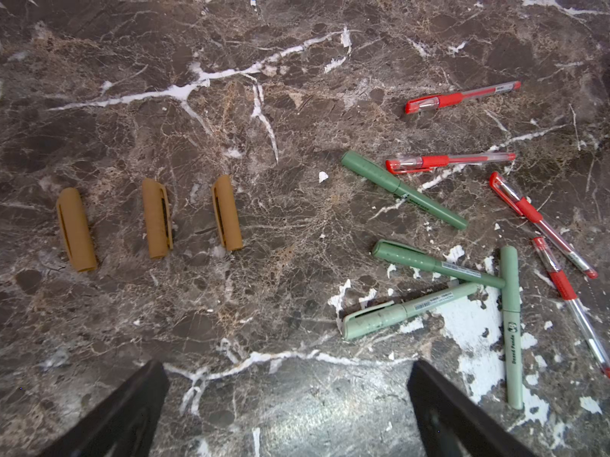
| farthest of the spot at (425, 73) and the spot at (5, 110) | the spot at (425, 73) |
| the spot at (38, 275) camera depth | 17.1 centimeters |
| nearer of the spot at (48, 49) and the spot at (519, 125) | the spot at (48, 49) |
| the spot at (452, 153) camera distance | 28.1 centimeters |
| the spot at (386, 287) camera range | 24.0 centimeters |
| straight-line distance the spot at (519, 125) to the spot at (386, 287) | 24.1 centimeters |
